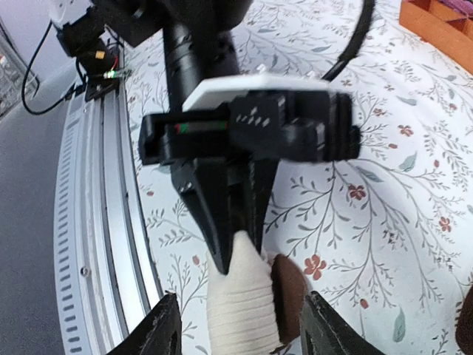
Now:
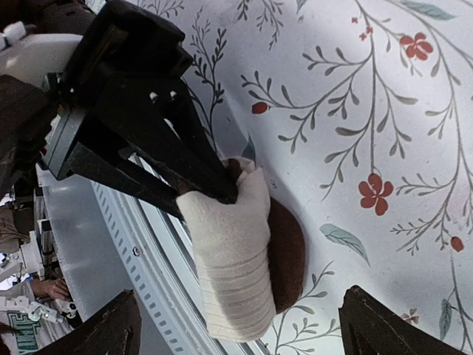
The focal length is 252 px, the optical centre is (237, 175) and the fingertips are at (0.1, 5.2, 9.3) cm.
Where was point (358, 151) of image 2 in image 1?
[308, 240]
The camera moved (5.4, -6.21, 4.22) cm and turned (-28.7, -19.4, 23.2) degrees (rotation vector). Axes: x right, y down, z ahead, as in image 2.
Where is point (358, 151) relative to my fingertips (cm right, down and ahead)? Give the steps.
Same point in image 1: (308, 240)
Lens distortion: significant, but it mostly cancels in the depth
With the camera's turn undone = (308, 240) rotated by (28.7, 19.4, -23.2) degrees = (415, 51)
Shift in y = 51 - 151 = -100 px
Pixels from centre = 51 - 175 = -124 px
Depth = (focal length × move down - pixels from centre × move ahead) / shift = (252 × (-6.21) - (-124) × 4.22) / (-100) = (-1564.92 - (-523.28)) / (-100) = -1041.64 / (-100) = 10.4 cm
Right of the camera ≈ 5.4 cm
Down from the camera ≈ -1.1 cm
Offset = (right, down, depth) - fingertips = (5.4, -1.1, 10.4) - (0.1, 5.2, 9.3) = (5.3, -6.3, 1.1) cm
Between the fingers? no
